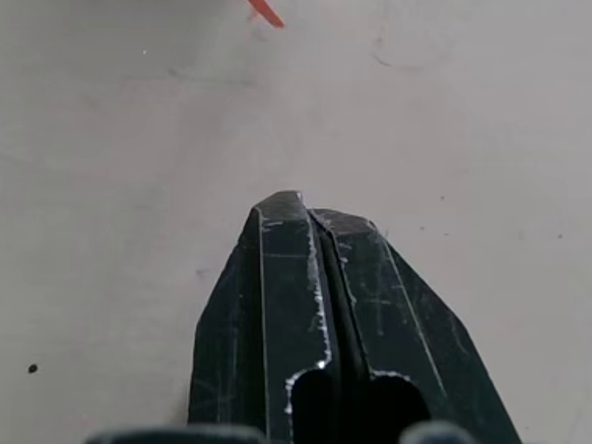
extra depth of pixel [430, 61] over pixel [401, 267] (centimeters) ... 11.0
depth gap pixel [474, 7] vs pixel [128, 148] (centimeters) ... 6.2
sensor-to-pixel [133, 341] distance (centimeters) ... 12.5
